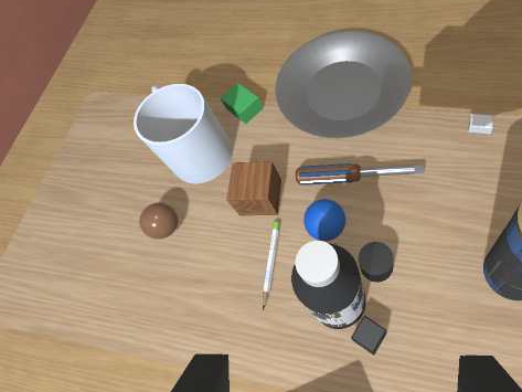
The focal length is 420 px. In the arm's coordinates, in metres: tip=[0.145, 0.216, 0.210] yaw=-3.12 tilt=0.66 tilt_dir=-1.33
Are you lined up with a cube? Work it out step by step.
Cube: at (369, 335)
Going straight down, the gripper lands at: (375, 391)
Error right in the image ≈ -0.002 m
Error up in the image ≈ 0.044 m
Image right, in the arm's axes = (cos(yaw), sin(yaw)) = (cos(-3.12), sin(-3.12)) = (-1.000, -0.022)
Image up, in the arm's axes = (-sin(yaw), cos(yaw)) = (0.022, -1.000)
Move = error right × image right + error up × image up = -0.002 × (-1.000, -0.022) + 0.044 × (0.022, -1.000) = (0.003, -0.044) m
Goal = tip + move = (0.145, 0.216) + (0.003, -0.044) = (0.148, 0.172) m
Length of the move = √(0.003² + (-0.044)²) = 0.044 m
Lined up (within 0.02 m)? 0.044 ≥ 0.02, so no
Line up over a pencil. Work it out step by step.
Pencil: at (270, 262)
Going straight down, the gripper lands at: (375, 391)
Error right in the image ≈ -0.098 m
Error up in the image ≈ 0.118 m
Image right, in the arm's axes = (cos(yaw), sin(yaw)) = (cos(-3.12), sin(-3.12)) = (-1.000, -0.022)
Image up, in the arm's axes = (-sin(yaw), cos(yaw)) = (0.022, -1.000)
Move = error right × image right + error up × image up = -0.098 × (-1.000, -0.022) + 0.118 × (0.022, -1.000) = (0.101, -0.116) m
Goal = tip + move = (0.145, 0.216) + (0.101, -0.116) = (0.246, 0.100) m
Length of the move = √(0.101² + (-0.116)²) = 0.154 m
Already lined up (within 0.02 m)? 0.154 ≥ 0.02, so no
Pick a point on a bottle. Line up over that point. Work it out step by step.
Bottle: at (329, 284)
Going straight down, the gripper lands at: (375, 391)
Error right in the image ≈ -0.024 m
Error up in the image ≈ 0.067 m
Image right, in the arm's axes = (cos(yaw), sin(yaw)) = (cos(-3.12), sin(-3.12)) = (-1.000, -0.022)
Image up, in the arm's axes = (-sin(yaw), cos(yaw)) = (0.022, -1.000)
Move = error right × image right + error up × image up = -0.024 × (-1.000, -0.022) + 0.067 × (0.022, -1.000) = (0.025, -0.066) m
Goal = tip + move = (0.145, 0.216) + (0.025, -0.066) = (0.170, 0.150) m
Length of the move = √(0.025² + (-0.066)²) = 0.071 m
Already lined up (within 0.02 m)? 0.071 ≥ 0.02, so no
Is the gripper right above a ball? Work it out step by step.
Ball: at (325, 220)
Going straight down, the gripper lands at: (375, 391)
Error right in the image ≈ -0.038 m
Error up in the image ≈ 0.147 m
Image right, in the arm's axes = (cos(yaw), sin(yaw)) = (cos(-3.12), sin(-3.12)) = (-1.000, -0.022)
Image up, in the arm's axes = (-sin(yaw), cos(yaw)) = (0.022, -1.000)
Move = error right × image right + error up × image up = -0.038 × (-1.000, -0.022) + 0.147 × (0.022, -1.000) = (0.041, -0.146) m
Goal = tip + move = (0.145, 0.216) + (0.041, -0.146) = (0.186, 0.070) m
Length of the move = √(0.041² + (-0.146)²) = 0.152 m
Lined up (within 0.02 m)? 0.152 ≥ 0.02, so no
